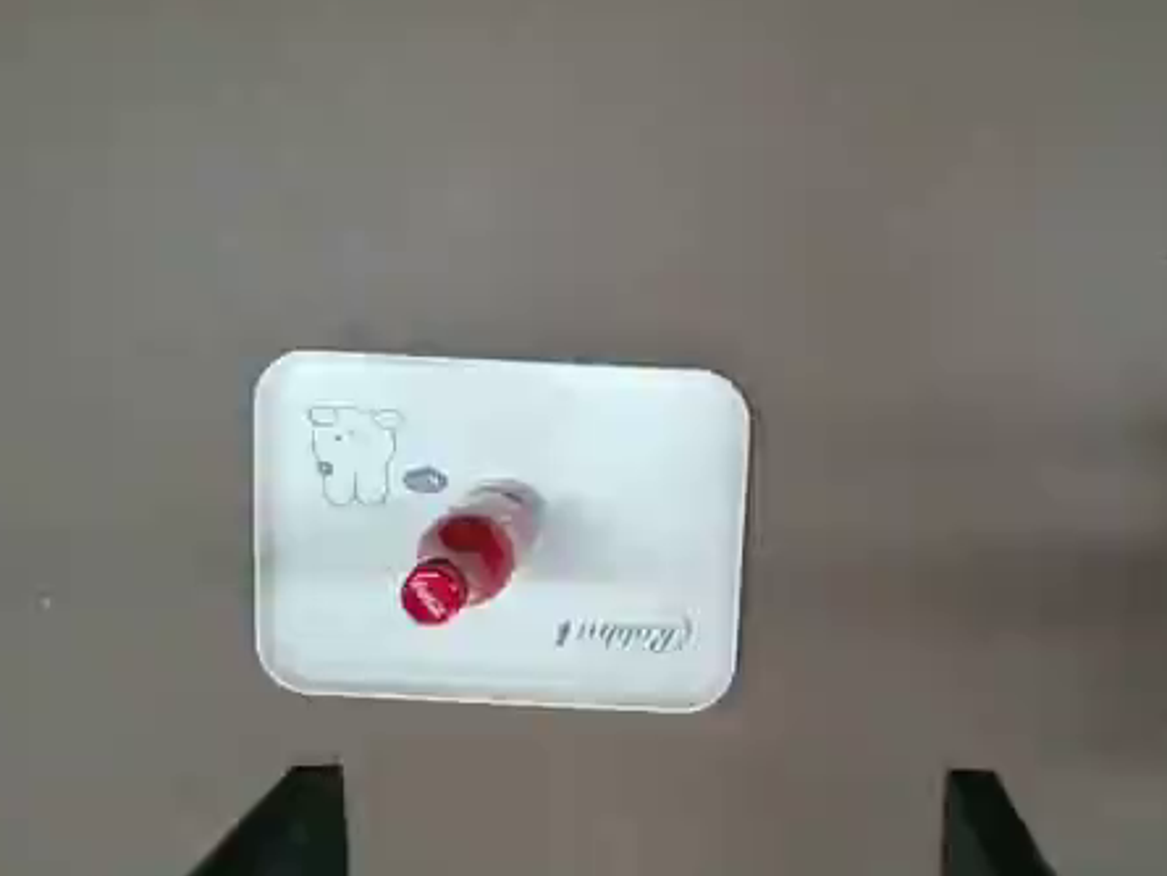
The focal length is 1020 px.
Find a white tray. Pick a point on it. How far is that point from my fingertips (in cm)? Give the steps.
Where the fingertips would meet: at (650, 785), depth: about 15.6 cm
White tray: at (622, 609), depth: about 65.9 cm
Forward = object depth - fingertip depth = 65.9 - 15.6 = 50.3 cm
Right of the fingertips: about -4.5 cm
Down from the fingertips: about 4.9 cm
Straight-line distance = sqrt(forward^2 + right^2 + down^2) = sqrt(50.3^2 + (-4.5)^2 + 4.9^2) = 50.7 cm
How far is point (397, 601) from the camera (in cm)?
65.7
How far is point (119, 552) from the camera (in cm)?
65.2
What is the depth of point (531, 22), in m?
0.614
